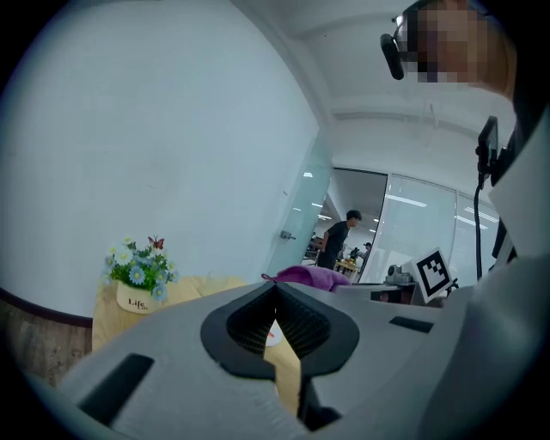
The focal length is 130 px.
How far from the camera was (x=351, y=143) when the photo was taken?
1938 millimetres

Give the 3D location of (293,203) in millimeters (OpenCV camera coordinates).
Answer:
(198, -171, 1420)

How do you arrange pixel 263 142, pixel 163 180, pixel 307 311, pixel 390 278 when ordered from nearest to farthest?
pixel 307 311, pixel 390 278, pixel 163 180, pixel 263 142

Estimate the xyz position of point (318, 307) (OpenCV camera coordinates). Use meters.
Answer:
(0.025, 0.051, 0.064)

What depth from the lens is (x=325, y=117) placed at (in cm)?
194.9

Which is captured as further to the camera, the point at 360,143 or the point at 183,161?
the point at 360,143

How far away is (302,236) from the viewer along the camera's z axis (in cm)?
174.9

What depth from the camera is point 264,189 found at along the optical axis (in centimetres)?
110.0

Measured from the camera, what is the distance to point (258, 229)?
115.1 centimetres

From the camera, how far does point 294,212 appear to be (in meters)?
1.47

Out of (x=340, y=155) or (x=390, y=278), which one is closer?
(x=390, y=278)

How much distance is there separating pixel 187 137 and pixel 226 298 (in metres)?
0.82

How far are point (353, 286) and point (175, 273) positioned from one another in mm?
388

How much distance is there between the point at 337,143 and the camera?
81.43 inches

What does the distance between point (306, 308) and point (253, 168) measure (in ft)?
3.33

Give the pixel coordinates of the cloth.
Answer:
[301, 276]

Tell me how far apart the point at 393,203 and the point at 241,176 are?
77.69 inches

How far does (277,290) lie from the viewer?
96 mm
